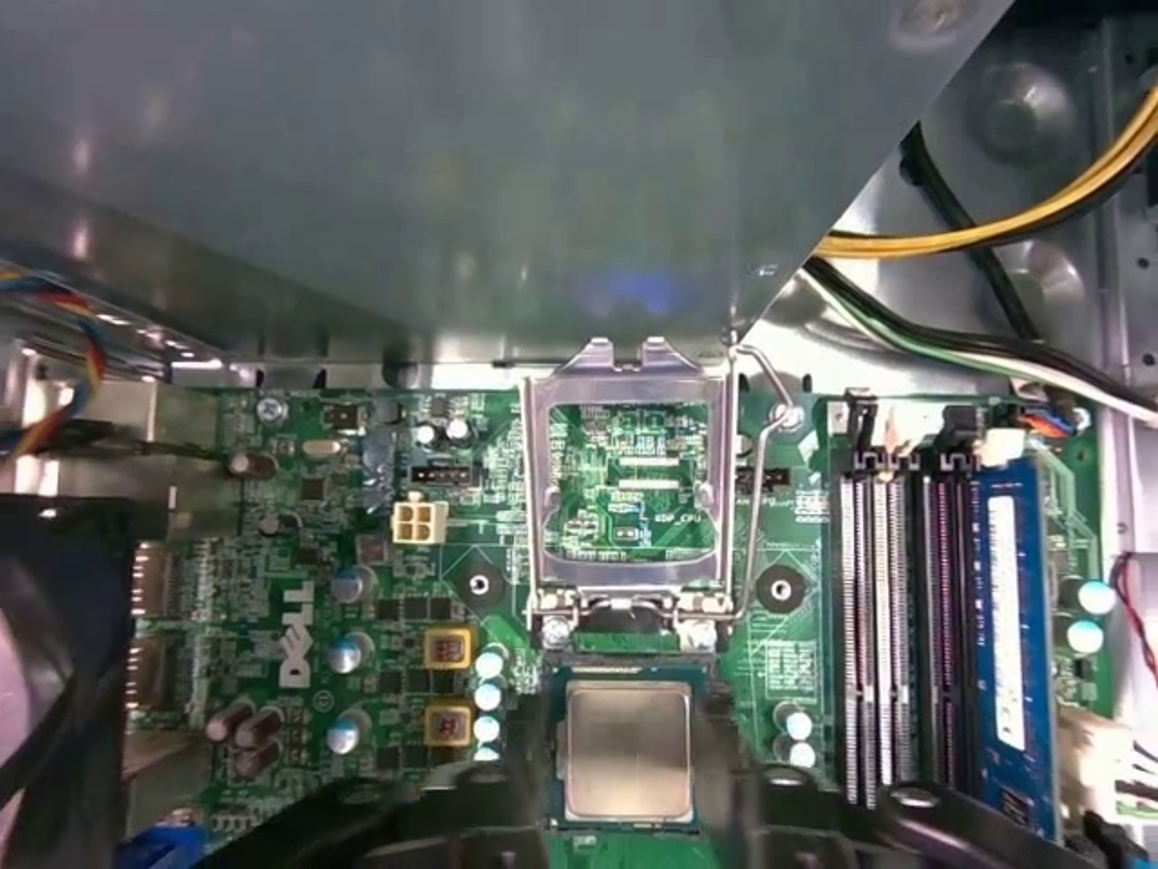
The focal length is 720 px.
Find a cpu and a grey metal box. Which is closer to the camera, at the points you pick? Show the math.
Cpu: pixel (626, 748), depth ≈ 16.9 cm
Grey metal box: pixel (453, 163), depth ≈ 8.3 cm
Depths: 8.3 < 16.9
Closer: grey metal box
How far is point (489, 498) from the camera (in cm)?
18.3
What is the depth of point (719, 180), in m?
0.086
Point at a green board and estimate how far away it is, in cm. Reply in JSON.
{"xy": [274, 524], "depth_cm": 18.1}
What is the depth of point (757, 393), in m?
0.184
